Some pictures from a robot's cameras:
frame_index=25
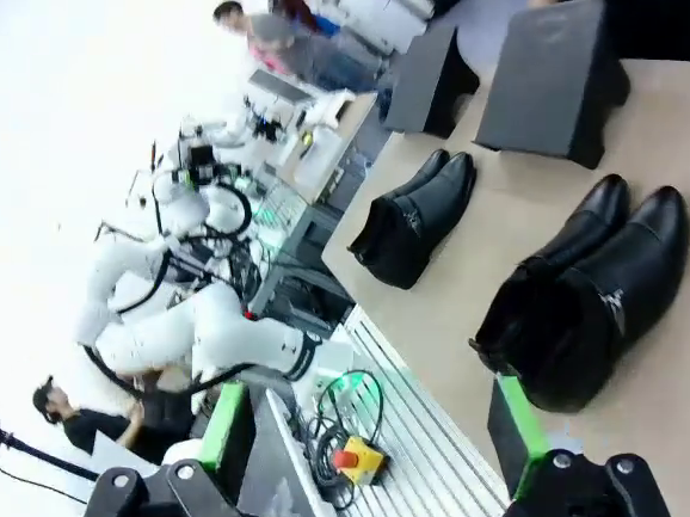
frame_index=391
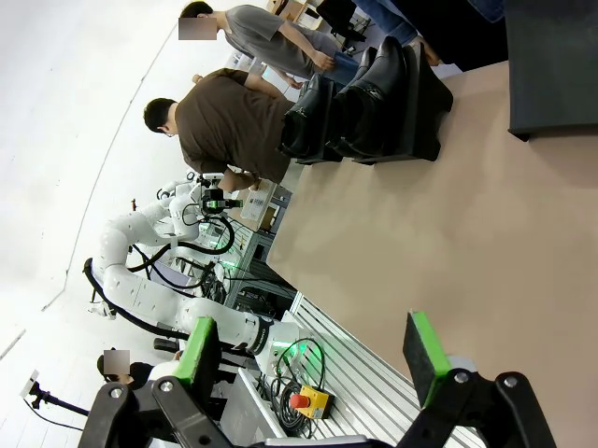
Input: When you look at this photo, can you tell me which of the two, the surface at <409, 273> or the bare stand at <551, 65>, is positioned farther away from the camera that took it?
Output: the surface at <409, 273>
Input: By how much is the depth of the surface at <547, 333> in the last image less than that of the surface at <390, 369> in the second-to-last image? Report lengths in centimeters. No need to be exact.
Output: 62cm
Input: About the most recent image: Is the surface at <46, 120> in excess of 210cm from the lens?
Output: yes
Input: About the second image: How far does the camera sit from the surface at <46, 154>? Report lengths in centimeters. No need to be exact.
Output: 305cm
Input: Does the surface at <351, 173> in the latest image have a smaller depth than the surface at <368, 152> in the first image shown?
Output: yes
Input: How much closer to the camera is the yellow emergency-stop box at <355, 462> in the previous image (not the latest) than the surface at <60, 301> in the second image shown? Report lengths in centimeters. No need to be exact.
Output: 250cm
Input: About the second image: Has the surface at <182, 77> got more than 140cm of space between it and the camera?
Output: yes
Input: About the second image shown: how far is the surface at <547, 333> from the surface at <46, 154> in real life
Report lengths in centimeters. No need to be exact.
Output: 433cm
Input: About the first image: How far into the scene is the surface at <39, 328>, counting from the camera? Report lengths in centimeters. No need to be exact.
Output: 275cm
